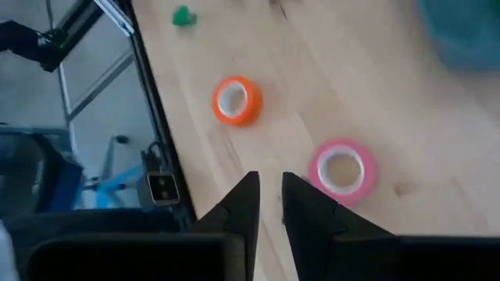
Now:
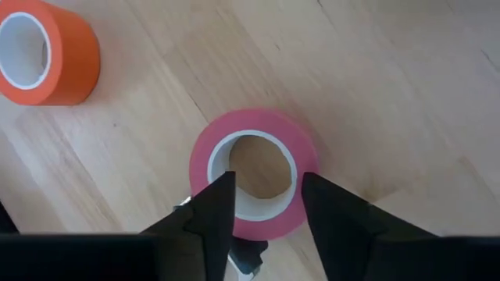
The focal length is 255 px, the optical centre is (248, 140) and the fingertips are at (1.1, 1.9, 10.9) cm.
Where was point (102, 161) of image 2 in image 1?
[250, 156]
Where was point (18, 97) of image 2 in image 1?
[223, 120]
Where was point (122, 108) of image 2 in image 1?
[268, 131]
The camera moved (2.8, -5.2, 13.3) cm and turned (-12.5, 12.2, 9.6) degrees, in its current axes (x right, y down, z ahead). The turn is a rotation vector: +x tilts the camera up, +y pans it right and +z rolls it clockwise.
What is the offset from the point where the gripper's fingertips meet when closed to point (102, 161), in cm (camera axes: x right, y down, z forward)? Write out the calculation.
Same point in image 1: (250, 156)
Lens distortion: small
With the camera's turn undone = (250, 156) rotated by (12.5, -12.2, -9.6) degrees = (193, 104)
Shift in x = 193 - 102 = 91 px
Pixels from centre = 193 - 248 = -55 px
Depth = (focal length * move right - pixels from centre * move ahead) / shift = (255 * 2.8 - (-55) * 13.3) / 91 = (714 - (-731.5)) / 91 = 1445.5 / 91 = 15.9 cm
Right of the camera = (x - centre x) * depth / focal length = (102 - 248) * 15.9 / 255 = -9.1 cm
Down from the camera = (y - centre y) * depth / focal length = (161 - 140) * 15.9 / 255 = 1.3 cm
Offset = (right, down, depth) - fingertips = (-9.1, 1.3, 15.9) - (1.1, 1.9, 10.9) = (-10.2, -0.6, 5.0) cm
Is that point where the fingertips would close? no
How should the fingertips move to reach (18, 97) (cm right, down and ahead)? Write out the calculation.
Same point in image 1: (223, 120)
Lens distortion: small
With the camera's turn undone = (223, 120) rotated by (12.5, -12.2, -9.6) degrees = (156, 70)
Shift in x = 156 - 18 = 138 px
Pixels from centre = 156 - 248 = -92 px
Depth = (focal length * move right - pixels from centre * move ahead) / shift = (255 * 2.8 - (-92) * 13.3) / 138 = (714 - (-1223.6)) / 138 = 1937.6 / 138 = 14.0 cm
Right of the camera: about -12.8 cm
Down from the camera: about -2.4 cm
Offset = (right, down, depth) - fingertips = (-12.8, -2.4, 14.0) - (1.1, 1.9, 10.9) = (-13.9, -4.3, 3.1) cm
Is that point where the fingertips would close? no
